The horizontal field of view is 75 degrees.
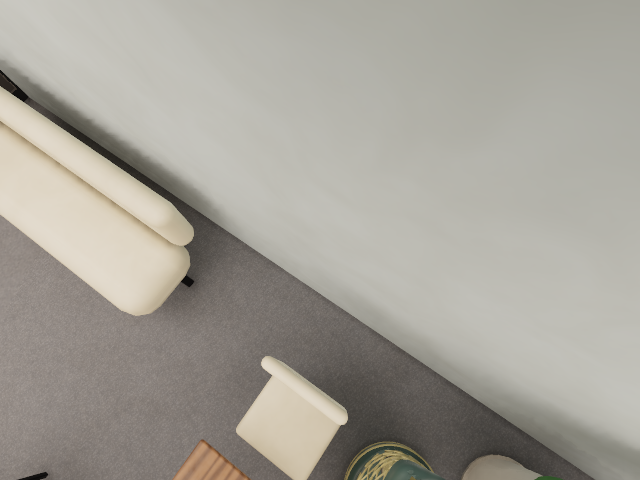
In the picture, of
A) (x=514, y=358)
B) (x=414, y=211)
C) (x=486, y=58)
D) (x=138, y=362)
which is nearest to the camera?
(x=486, y=58)

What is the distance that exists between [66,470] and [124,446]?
38.3cm

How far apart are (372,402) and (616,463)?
51.11 inches

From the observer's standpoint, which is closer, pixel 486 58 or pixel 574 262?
pixel 486 58

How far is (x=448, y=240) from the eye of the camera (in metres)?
1.052

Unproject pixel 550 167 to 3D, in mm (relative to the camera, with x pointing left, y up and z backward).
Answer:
(-354, 111, -639)

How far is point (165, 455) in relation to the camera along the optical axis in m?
2.662

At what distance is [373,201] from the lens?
1131 millimetres

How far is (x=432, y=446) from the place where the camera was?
8.550 ft

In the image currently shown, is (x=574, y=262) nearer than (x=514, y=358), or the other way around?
(x=574, y=262)

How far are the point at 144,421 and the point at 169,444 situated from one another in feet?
0.751

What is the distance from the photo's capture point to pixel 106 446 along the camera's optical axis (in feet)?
8.849

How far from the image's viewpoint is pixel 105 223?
2.631m

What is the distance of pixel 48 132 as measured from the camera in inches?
94.63

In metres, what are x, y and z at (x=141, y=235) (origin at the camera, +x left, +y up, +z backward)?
(1.116, 0.028, -2.601)

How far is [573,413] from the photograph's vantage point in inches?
64.62

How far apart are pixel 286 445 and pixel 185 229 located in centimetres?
132.1

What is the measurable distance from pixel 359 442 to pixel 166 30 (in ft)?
8.172

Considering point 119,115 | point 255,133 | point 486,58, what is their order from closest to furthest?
point 486,58
point 255,133
point 119,115

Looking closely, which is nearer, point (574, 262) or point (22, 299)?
point (574, 262)

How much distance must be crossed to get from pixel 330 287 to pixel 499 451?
1464mm

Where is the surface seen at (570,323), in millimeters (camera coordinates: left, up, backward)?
(-617, -206, -1025)

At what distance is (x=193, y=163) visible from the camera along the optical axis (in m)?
2.023
